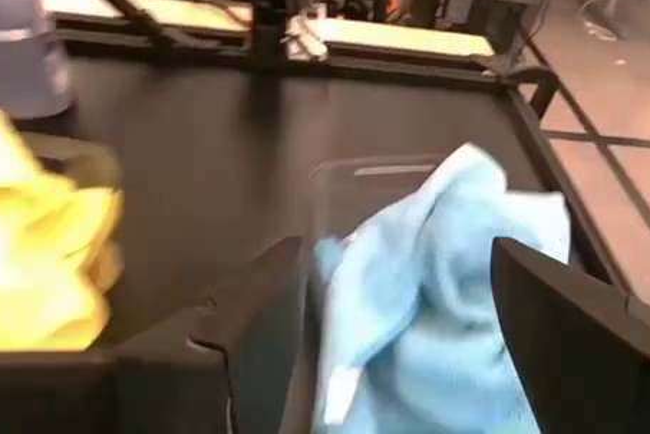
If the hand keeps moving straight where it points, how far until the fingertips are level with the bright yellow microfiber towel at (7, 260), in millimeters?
123 millimeters
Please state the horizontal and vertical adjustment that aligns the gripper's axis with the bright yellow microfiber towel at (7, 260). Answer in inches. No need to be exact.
8 inches left, then 3 inches down
